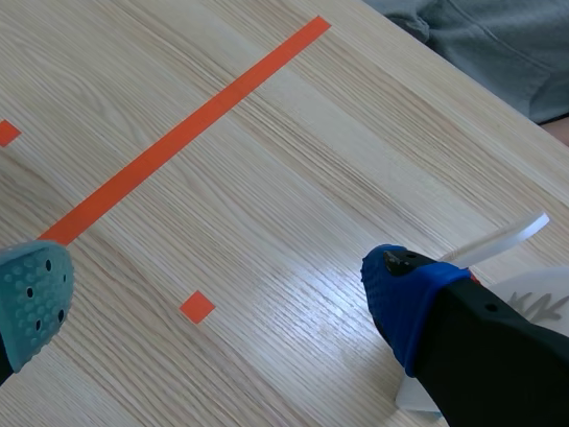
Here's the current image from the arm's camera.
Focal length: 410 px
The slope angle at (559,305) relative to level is 78°.
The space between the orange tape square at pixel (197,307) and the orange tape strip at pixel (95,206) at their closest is 98mm.
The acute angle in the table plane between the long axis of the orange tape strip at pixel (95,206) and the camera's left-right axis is 52°.
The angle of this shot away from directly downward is 30°.
